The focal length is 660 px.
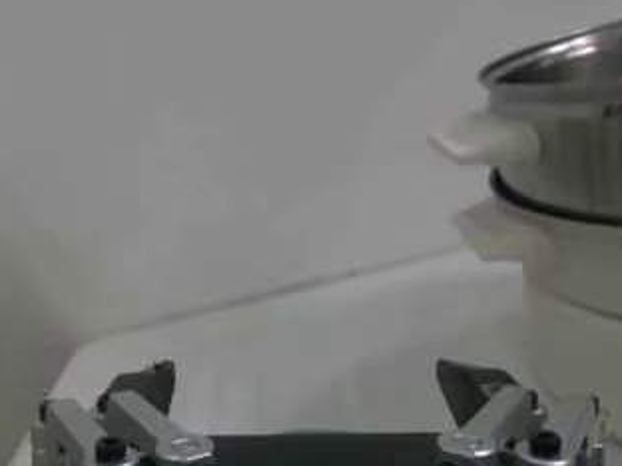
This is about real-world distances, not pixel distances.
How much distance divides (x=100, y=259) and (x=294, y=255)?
218 millimetres

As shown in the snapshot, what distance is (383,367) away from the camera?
549 mm

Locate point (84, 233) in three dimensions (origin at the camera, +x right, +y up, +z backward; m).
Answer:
(-0.253, -0.001, -0.716)

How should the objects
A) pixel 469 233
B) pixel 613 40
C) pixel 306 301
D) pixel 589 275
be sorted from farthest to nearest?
pixel 306 301 → pixel 613 40 → pixel 469 233 → pixel 589 275

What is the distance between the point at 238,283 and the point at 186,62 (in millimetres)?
250

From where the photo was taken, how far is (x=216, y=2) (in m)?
0.66

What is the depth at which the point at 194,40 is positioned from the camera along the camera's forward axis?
66.6 cm

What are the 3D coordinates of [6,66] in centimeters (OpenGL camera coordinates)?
(-31.7, 17.3, -65.9)

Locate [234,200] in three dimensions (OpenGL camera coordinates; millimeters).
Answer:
(-85, 36, -717)

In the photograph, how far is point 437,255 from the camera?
0.74 meters

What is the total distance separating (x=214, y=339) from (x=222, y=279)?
0.09 metres

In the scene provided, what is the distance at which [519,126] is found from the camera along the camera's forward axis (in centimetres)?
36.5

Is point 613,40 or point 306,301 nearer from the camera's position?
point 613,40

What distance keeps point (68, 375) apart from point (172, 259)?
16.4cm

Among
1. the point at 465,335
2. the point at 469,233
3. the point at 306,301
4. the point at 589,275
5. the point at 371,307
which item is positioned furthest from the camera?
the point at 306,301

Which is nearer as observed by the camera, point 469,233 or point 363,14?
point 469,233

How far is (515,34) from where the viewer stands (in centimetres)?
68.7

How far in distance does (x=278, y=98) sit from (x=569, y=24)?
12.24 inches

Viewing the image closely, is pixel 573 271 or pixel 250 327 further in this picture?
pixel 250 327

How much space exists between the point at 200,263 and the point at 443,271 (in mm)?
266

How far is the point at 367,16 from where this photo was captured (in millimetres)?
671

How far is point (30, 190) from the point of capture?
69.8cm

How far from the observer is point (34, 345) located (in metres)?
0.75
